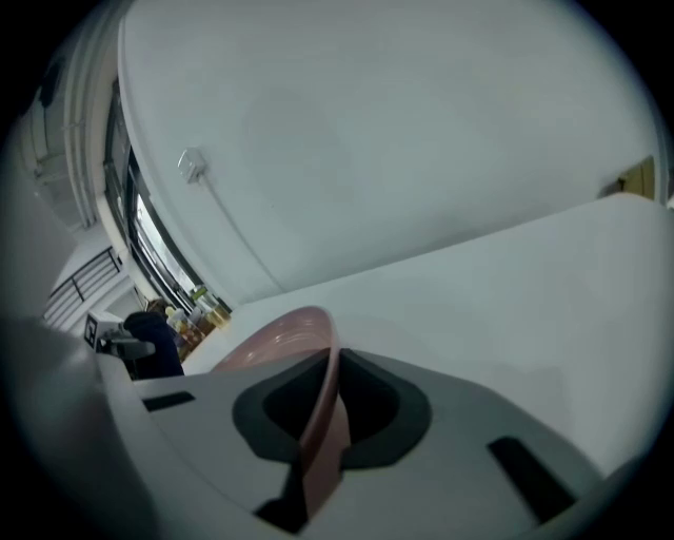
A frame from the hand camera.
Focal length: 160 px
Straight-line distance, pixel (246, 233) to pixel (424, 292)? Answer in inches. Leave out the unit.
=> 18.9
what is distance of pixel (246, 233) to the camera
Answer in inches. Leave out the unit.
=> 17.1
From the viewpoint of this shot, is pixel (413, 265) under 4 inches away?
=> no
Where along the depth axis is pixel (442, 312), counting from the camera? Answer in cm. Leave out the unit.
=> 13.4
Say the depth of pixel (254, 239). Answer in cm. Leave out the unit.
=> 44.0
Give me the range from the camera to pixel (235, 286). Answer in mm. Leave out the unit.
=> 595
